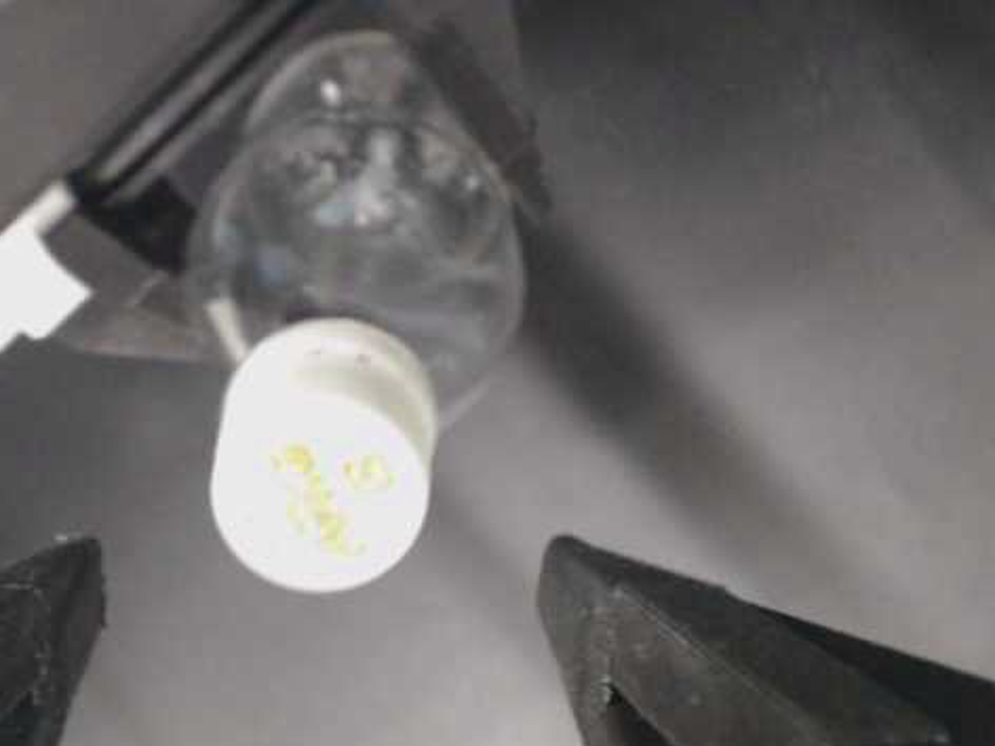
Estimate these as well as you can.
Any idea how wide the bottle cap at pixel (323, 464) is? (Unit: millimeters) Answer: It's about 31 mm across.
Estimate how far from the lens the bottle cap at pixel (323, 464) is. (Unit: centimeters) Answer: The camera is 19.1 cm from the bottle cap at pixel (323, 464).
